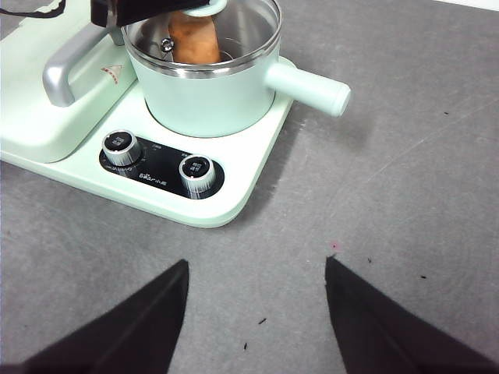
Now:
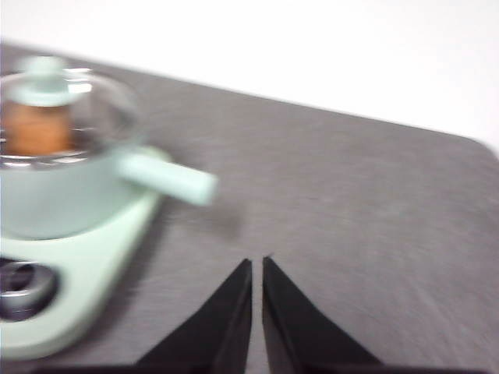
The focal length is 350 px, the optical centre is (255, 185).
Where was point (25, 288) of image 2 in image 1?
[196, 175]
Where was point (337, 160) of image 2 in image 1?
[480, 71]
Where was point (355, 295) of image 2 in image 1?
[482, 214]
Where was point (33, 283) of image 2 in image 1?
[201, 171]
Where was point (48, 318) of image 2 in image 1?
[216, 200]
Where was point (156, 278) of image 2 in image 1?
[289, 178]
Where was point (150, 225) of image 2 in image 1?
[282, 131]
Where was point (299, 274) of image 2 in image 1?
[425, 188]
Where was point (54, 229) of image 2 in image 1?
[213, 129]
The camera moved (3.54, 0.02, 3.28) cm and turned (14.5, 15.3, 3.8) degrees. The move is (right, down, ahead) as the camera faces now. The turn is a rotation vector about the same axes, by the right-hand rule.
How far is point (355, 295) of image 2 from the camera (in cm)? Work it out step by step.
In image 1: (482, 214)
Lens distortion: small
Corrected for the turn = (482, 214) rotated by (-14.5, -15.3, -3.8) degrees = (377, 287)
Parallax in x = 377 - 355 = 22 px
Pixels from centre = 377 - 255 = 122 px
Depth = (focal length * move right - pixels from centre * move ahead) / parallax = (350 * 3.54 - 122 * 3.28) / 22 = (1239 - 400.16) / 22 = 838.84 / 22 = 38.1 cm
